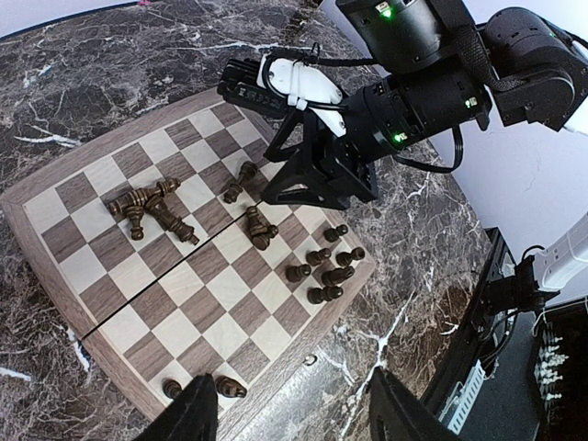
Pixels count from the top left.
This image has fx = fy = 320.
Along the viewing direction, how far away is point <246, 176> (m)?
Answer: roughly 0.317 m
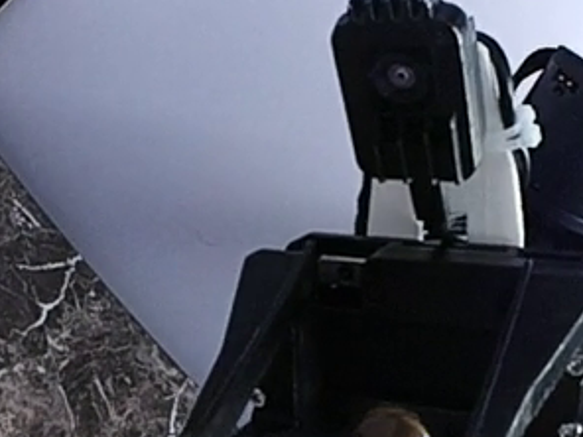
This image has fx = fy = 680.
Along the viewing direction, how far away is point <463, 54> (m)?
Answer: roughly 0.160 m
